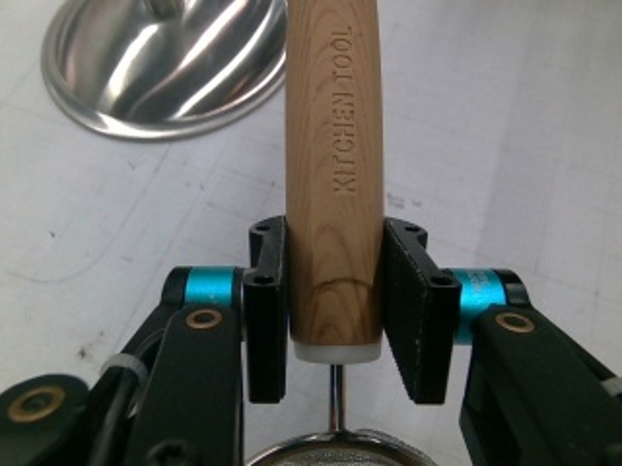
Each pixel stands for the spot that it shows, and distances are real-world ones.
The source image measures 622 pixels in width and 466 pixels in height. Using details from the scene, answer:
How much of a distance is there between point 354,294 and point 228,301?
0.102 feet

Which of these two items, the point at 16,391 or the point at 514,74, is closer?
the point at 16,391

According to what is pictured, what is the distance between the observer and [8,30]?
24.1 centimetres

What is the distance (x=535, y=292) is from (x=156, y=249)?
163 millimetres

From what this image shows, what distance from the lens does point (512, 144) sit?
8.23 inches

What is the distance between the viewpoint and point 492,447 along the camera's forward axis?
0.233 feet

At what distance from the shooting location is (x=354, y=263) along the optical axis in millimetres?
98

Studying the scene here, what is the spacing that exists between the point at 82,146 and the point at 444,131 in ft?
0.597

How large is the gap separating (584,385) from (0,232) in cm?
22.2

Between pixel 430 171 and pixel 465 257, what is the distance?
0.044 m

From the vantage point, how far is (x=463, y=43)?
0.776ft

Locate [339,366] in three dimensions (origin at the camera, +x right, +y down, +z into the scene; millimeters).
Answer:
(7, 32, 103)

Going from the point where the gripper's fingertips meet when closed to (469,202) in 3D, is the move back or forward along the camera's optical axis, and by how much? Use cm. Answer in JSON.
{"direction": "forward", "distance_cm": 8.2}

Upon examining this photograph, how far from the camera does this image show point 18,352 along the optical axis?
16.5 cm

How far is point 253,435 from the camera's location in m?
0.154

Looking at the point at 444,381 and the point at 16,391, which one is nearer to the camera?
the point at 16,391

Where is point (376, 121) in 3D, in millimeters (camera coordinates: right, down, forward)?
(16, -27, 103)

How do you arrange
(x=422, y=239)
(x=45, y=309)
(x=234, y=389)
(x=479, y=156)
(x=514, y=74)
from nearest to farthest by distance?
(x=234, y=389), (x=422, y=239), (x=45, y=309), (x=479, y=156), (x=514, y=74)

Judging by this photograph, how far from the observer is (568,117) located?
216 mm

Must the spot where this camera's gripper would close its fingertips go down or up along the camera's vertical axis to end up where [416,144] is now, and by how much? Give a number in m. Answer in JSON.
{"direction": "up", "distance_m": 0.050}

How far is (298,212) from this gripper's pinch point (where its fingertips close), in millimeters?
18

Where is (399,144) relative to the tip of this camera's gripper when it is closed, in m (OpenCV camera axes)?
(0.038, -0.050, 0.095)

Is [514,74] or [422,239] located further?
[514,74]

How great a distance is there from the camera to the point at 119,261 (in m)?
0.182

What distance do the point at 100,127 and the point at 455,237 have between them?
181 mm

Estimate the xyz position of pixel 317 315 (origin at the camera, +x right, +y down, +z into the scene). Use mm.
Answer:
(1, 19, 98)

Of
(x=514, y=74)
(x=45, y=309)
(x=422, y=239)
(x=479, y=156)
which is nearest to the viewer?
(x=422, y=239)
